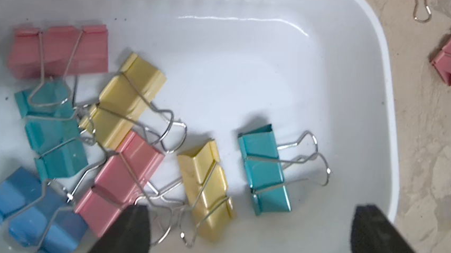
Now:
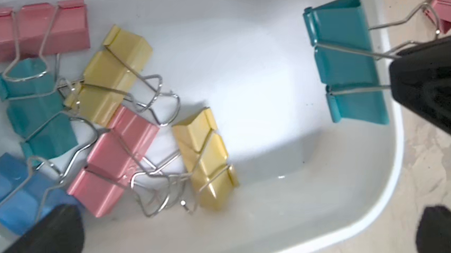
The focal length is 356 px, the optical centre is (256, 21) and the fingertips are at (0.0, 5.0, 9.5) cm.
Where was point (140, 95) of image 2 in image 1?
[150, 122]
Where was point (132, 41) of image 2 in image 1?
[149, 72]
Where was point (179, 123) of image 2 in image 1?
[185, 152]
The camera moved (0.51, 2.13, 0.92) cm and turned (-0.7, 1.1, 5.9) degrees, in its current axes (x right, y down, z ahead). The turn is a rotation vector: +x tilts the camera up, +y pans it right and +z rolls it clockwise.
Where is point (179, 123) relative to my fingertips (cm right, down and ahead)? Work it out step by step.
Match in image 1: (185, 152)
Lens distortion: small
With the camera's turn undone = (185, 152) rotated by (0.7, -1.1, -5.9) degrees = (192, 154)
Disparity in y = 154 - 123 = 31 px
Pixels from centre = 154 - 21 = 133 px
Depth = (focal length * move down - pixels from centre * move ahead) / disparity = (356 * 2.13 - 133 * 0.92) / 31 = (758.28 - 122.36) / 31 = 635.92 / 31 = 20.5 cm
Right of the camera ≈ -4.4 cm
Down from the camera ≈ 5.5 cm
From the fingertips = (right, down, depth) - fingertips = (-4.4, 5.5, 20.5) - (0.0, 5.0, 9.5) = (-4.4, 0.5, 11.0) cm
Would the fingertips close on that exact spot? no
